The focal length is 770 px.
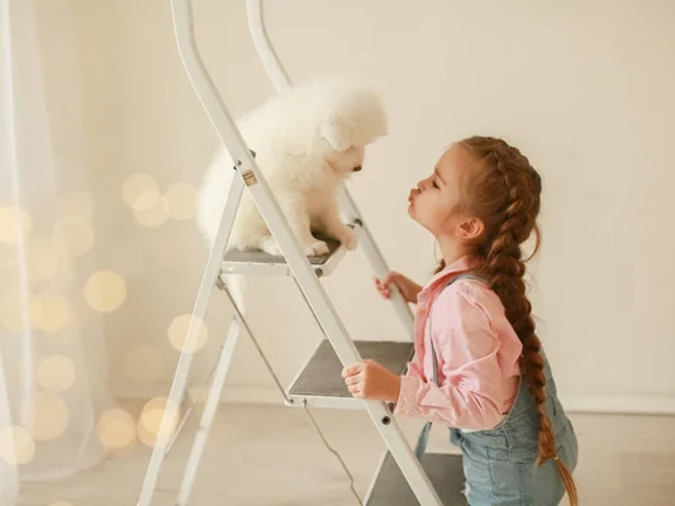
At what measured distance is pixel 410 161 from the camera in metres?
1.93

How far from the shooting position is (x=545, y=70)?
184 cm

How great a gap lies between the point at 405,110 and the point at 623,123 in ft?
1.72

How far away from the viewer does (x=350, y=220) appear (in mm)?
1441

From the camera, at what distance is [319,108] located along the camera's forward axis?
3.72 feet

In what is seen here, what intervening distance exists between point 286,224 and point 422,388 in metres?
0.29

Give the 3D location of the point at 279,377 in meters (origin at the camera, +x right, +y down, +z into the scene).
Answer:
(-0.16, 0.35, 2.15)

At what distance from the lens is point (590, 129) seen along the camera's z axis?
1.87m

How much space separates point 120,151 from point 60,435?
0.74m

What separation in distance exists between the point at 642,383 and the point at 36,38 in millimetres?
1702

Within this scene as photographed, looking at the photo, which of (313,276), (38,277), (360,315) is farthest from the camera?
(360,315)

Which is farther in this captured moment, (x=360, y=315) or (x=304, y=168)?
(x=360, y=315)

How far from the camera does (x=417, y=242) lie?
1992 mm

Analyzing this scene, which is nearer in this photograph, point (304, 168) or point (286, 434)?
point (304, 168)

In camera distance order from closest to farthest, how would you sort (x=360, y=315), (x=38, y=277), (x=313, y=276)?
1. (x=313, y=276)
2. (x=38, y=277)
3. (x=360, y=315)

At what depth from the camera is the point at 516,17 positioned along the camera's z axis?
1822 millimetres

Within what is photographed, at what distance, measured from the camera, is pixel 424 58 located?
187 cm

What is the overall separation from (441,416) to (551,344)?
1.07 metres

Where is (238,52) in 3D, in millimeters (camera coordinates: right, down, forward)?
(-247, -502, 1926)

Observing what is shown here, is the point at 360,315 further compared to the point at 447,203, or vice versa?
the point at 360,315

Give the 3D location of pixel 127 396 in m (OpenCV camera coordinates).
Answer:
(-0.60, 0.41, 2.19)

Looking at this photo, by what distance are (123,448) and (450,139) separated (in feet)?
3.71

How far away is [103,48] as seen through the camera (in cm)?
197
